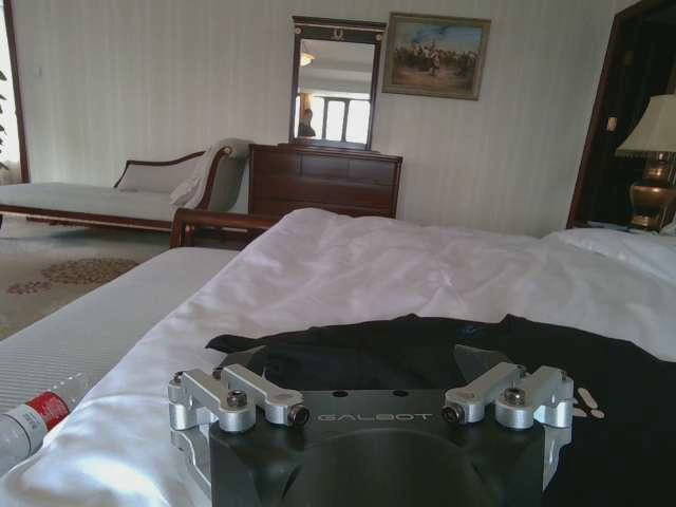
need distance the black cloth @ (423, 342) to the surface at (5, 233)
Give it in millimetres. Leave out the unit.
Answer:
3849
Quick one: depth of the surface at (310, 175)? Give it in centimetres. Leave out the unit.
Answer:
319.9
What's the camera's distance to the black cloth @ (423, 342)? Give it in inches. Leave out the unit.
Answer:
24.4
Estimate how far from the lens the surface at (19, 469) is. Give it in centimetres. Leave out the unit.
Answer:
31.3
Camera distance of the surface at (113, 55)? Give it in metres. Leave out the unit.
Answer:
3.476
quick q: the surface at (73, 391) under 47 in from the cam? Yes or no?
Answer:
yes
